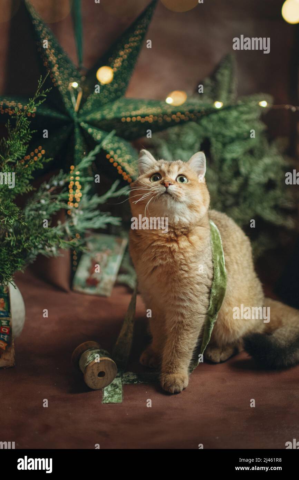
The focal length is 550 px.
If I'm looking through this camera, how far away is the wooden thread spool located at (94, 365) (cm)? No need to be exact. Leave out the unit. 66
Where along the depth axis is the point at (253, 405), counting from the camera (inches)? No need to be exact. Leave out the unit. 26
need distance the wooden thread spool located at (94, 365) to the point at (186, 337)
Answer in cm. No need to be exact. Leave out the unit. 12
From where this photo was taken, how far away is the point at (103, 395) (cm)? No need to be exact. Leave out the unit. 67
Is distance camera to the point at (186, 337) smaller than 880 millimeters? yes
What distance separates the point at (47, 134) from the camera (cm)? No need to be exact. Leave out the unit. 87
